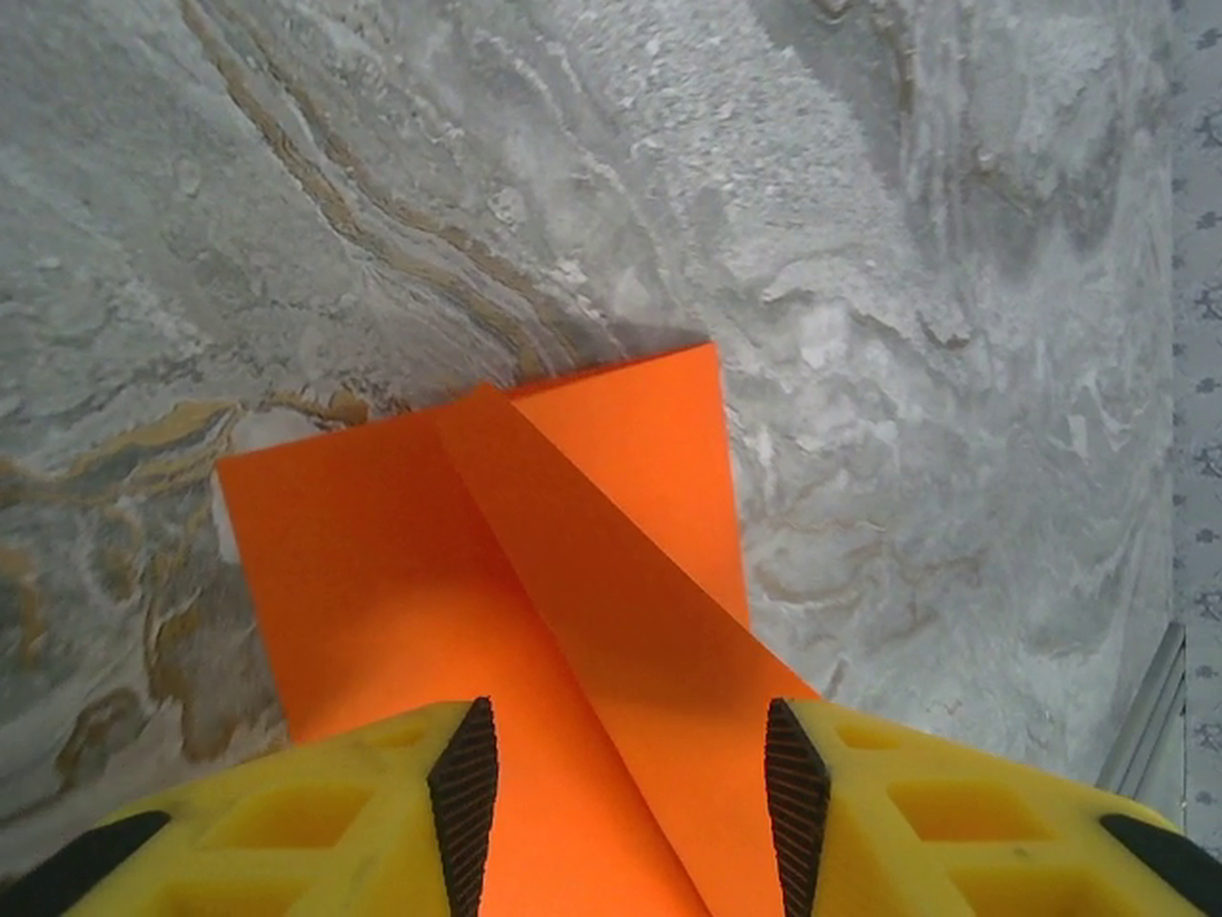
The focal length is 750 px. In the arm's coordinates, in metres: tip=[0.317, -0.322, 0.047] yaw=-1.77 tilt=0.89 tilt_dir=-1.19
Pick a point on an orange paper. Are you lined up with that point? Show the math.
Orange paper: pixel (527, 549)
Going straight down, the gripper lands at: (488, 688)
Error right in the picture ≈ 0.002 m
Error up in the picture ≈ 0.022 m
Picture right, in the arm's axes = (cos(yaw), sin(yaw)) = (cos(-1.77), sin(-1.77)) = (-0.198, -0.980)
Picture up, in the arm's axes = (-sin(yaw), cos(yaw)) = (0.980, -0.198)
Move = error right × picture right + error up × picture up = 0.002 × (-0.198, -0.980) + 0.022 × (0.980, -0.198) = (0.021, -0.006) m
Target = tip + move = (0.317, -0.322) + (0.021, -0.006) = (0.338, -0.328) m
Distance to move = √(0.021² + (-0.006)²) = 0.022 m
Lined up (within 0.02 m)? 0.022 ≥ 0.02, so no
